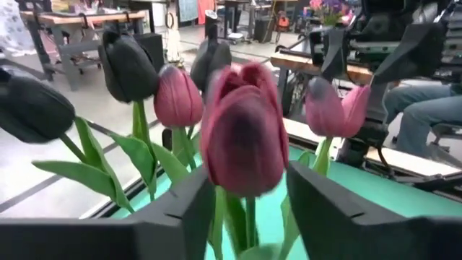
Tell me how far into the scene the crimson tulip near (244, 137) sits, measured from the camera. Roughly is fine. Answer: 3 inches
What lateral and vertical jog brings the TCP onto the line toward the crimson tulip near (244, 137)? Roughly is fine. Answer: left 0 inches; up 1 inch
